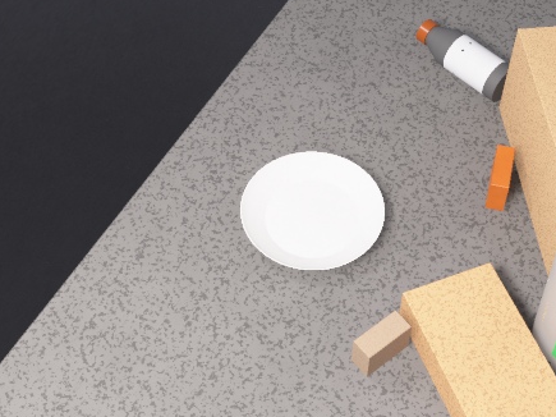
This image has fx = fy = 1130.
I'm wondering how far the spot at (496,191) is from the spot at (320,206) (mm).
196
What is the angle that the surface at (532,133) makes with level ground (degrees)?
90
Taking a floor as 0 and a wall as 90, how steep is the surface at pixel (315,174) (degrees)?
30
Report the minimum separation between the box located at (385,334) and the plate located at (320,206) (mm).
82
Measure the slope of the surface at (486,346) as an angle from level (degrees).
0
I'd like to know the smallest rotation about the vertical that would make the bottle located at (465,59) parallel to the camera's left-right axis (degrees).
45
